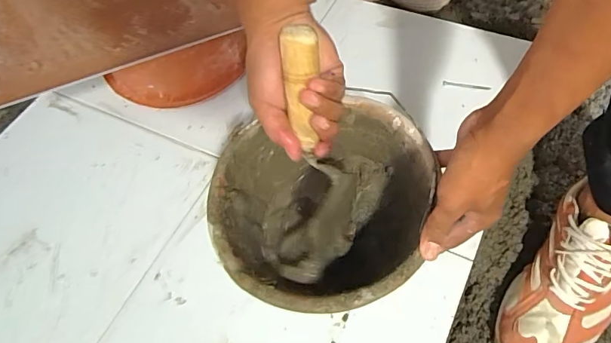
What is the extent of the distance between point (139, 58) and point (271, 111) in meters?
0.247

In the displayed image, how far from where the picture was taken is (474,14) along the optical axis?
31.98 inches

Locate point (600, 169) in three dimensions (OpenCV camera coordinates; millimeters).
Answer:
(334, -2, 448)

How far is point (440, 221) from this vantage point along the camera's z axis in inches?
15.13

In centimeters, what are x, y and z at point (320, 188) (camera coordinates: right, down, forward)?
(2.3, 2.2, 58.9)

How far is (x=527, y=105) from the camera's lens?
297 mm

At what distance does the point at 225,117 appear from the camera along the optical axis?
0.754 meters

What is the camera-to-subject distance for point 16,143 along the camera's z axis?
0.820m

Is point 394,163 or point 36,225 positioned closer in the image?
point 394,163

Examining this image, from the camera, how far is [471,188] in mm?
352

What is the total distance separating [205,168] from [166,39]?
0.711 ft

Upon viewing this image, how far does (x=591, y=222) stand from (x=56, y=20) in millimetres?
703

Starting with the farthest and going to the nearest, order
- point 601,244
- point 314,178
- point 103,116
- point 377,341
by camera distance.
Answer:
point 103,116
point 314,178
point 377,341
point 601,244

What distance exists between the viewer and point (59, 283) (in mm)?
673

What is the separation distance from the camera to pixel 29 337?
651 mm

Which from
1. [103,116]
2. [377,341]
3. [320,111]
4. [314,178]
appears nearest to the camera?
[320,111]

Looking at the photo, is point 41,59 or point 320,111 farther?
point 41,59

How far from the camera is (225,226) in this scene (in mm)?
498

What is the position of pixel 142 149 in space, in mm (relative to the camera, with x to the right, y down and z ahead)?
(-257, -39, 761)

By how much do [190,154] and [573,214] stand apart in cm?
56.6

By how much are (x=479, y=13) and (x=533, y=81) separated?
0.607 metres

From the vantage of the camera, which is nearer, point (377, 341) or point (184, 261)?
point (377, 341)

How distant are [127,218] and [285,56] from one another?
1.435 ft
